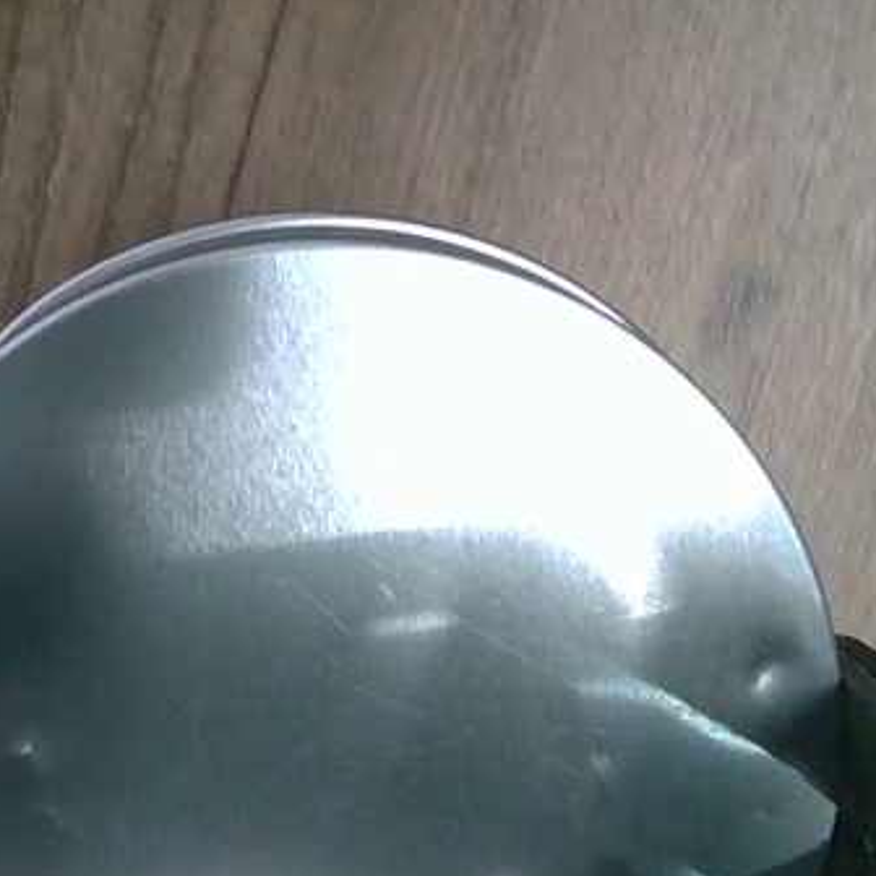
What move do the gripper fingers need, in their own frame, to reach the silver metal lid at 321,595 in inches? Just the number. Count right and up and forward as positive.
(0.0, 0.8, -0.4)
